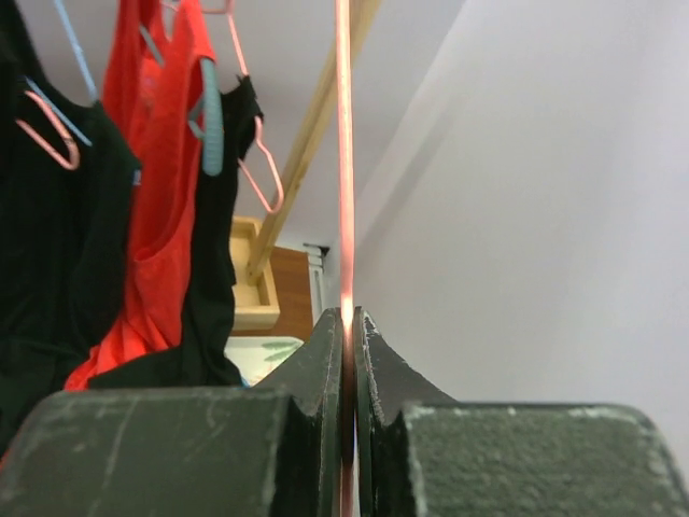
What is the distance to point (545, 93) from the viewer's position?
0.464 metres

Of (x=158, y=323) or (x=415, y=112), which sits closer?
(x=158, y=323)

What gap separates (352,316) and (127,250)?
17.12 inches

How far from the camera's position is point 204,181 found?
0.466 m

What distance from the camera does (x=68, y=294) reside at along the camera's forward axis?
0.538 m

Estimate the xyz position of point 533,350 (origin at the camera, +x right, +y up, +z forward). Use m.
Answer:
(0.178, -0.084, 0.416)

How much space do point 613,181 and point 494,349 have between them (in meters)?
0.204

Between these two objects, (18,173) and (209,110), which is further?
(18,173)

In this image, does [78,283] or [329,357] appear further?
[78,283]

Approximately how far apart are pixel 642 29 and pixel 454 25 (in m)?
0.351

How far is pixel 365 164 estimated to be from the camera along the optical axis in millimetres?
849

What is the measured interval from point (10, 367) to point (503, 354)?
0.565 m

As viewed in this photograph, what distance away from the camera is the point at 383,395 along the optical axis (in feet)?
0.241

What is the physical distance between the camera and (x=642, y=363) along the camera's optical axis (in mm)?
326

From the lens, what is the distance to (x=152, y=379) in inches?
21.39

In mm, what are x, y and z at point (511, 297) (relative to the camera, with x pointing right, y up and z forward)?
(171, -35, 455)

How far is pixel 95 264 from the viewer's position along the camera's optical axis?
47.3 centimetres

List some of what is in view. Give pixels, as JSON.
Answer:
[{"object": "thin pink wire hanger", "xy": [343, 162]}]
